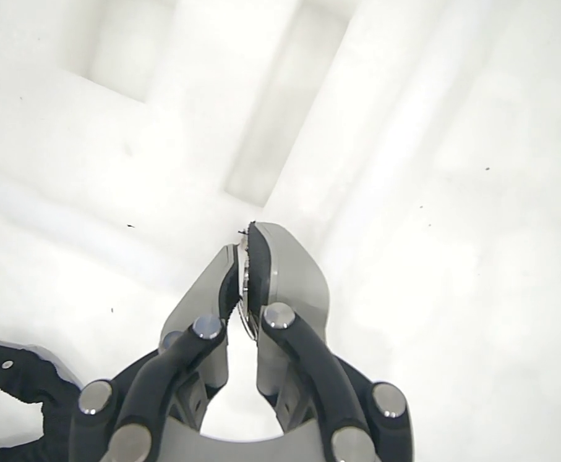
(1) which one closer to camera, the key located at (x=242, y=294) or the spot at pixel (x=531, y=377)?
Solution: the key located at (x=242, y=294)
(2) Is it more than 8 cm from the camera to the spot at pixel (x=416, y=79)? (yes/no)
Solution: yes
